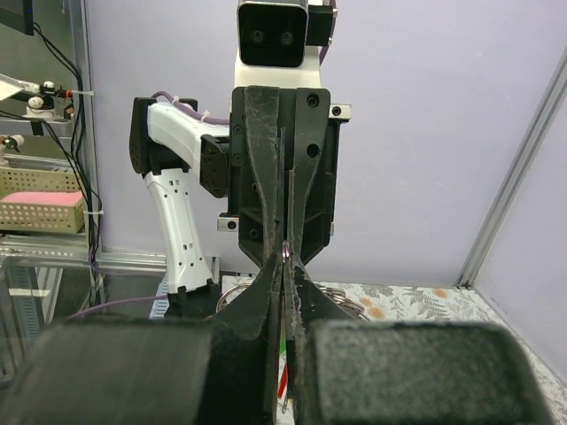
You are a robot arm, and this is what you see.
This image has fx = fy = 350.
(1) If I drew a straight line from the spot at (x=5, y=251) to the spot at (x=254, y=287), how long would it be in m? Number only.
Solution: 0.92
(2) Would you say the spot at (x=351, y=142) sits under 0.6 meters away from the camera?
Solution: No
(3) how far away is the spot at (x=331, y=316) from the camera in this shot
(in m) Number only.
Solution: 0.08
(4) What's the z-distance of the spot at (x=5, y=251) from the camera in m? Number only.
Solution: 0.78
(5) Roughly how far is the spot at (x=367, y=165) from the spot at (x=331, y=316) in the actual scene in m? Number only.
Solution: 0.79
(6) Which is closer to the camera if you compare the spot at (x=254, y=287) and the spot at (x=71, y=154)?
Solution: spot at (x=254, y=287)
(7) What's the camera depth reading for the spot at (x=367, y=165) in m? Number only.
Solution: 0.83
